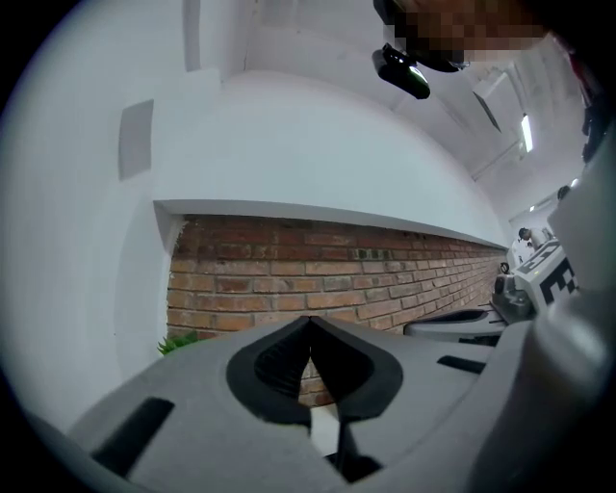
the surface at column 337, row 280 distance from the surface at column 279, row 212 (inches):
12.6
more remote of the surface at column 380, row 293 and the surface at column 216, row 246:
surface at column 380, row 293
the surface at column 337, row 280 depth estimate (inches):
20.7
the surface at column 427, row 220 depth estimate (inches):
22.8
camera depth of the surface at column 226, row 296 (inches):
16.2
